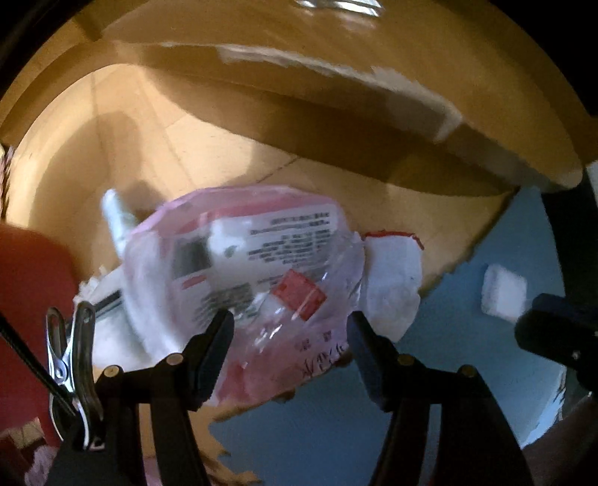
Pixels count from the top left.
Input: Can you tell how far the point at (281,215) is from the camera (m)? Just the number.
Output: 0.135
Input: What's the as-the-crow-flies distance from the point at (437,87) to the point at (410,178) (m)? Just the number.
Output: 0.109
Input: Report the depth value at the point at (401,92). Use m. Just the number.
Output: 0.071
